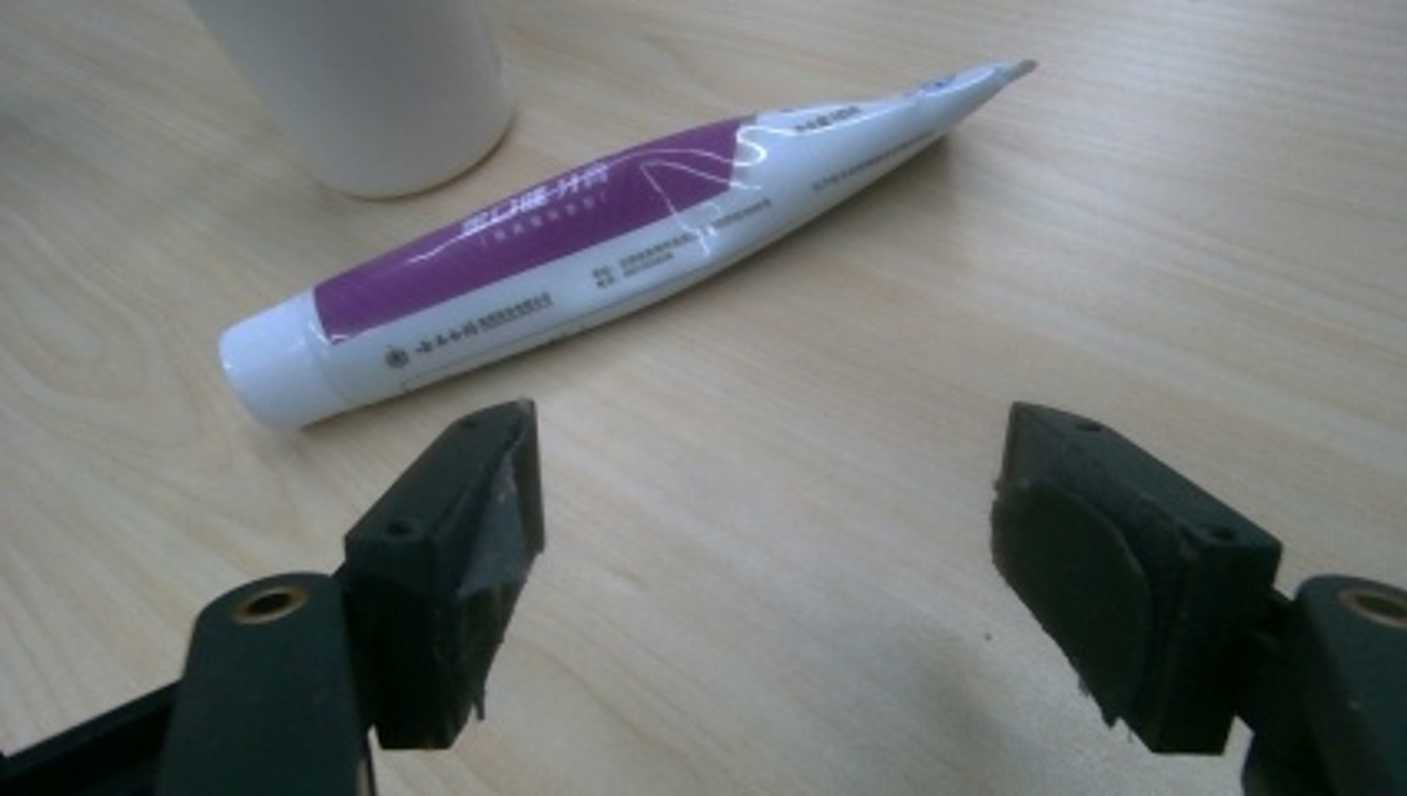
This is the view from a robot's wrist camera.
[request] If you're looking at the tube in the image and want to look at the cup next, which way do you shift your gaze, left or right?
[reply] left
[request] After mirroring the image left-to-right, would the tube sit to the left or right of the cup?
[reply] left
[request] Ranking the objects by how close they appear to the image's bottom edge, closest first, does the tube rank above the cup?
[reply] yes
